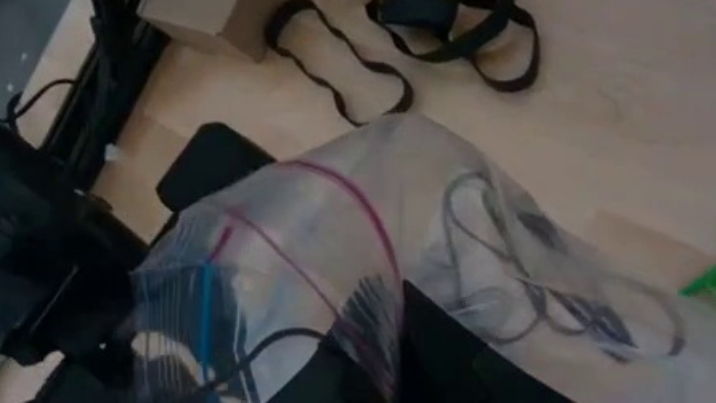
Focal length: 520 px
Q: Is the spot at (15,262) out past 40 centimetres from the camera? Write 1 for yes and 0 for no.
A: 0
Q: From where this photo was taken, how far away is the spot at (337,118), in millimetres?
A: It's 385 millimetres away.
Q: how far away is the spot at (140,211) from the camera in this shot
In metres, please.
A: About 0.453 metres from the camera.
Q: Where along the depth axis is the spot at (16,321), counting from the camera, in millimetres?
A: Its depth is about 179 millimetres.
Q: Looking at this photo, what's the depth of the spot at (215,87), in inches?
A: It's about 17.6 inches away.
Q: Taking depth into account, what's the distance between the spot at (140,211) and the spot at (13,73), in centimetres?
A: It comes to 184.7 centimetres.
